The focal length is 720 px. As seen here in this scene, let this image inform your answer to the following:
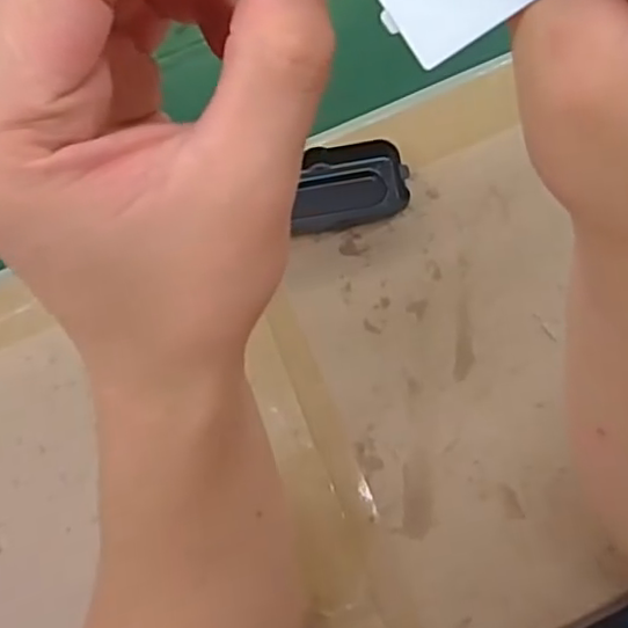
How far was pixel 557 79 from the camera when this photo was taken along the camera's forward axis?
0.481 ft

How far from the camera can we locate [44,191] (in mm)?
152

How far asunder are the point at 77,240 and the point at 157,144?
0.086ft

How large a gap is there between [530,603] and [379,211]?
0.25 m

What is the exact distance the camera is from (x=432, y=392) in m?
0.45

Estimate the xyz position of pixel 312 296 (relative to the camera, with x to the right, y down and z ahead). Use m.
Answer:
(0.001, -0.014, 0.474)

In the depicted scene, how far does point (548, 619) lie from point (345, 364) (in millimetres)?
183

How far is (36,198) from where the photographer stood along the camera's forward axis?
15.2 cm

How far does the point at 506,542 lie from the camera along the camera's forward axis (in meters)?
0.43

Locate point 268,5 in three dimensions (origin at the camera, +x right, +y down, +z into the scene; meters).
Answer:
(-0.009, -0.063, 0.143)

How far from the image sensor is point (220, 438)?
0.746ft

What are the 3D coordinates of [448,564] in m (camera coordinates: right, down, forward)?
(0.080, 0.140, 0.427)

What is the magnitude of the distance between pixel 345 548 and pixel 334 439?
0.199 feet

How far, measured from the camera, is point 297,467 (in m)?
0.45

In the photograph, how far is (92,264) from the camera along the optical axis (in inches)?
6.52

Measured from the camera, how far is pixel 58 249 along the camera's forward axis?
0.16m

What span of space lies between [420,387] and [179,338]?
0.935 feet

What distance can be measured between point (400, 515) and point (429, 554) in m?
0.03
